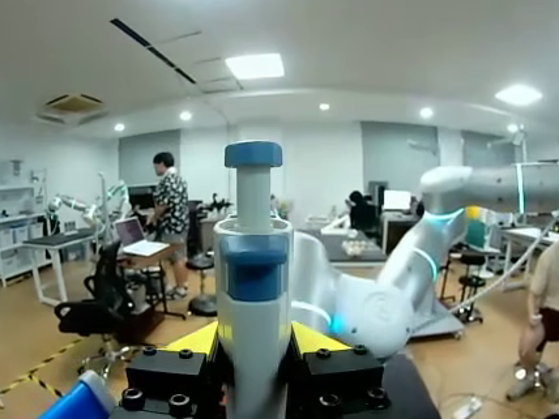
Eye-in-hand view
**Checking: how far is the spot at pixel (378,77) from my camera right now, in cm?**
317.9 centimeters

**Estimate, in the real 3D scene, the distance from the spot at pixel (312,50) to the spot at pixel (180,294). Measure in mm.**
3017 millimeters

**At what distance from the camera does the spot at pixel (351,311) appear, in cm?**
29.9 centimeters

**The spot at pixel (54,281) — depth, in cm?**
290.3 centimeters

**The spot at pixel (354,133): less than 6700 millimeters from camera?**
yes

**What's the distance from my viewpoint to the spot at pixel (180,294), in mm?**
2879 millimeters

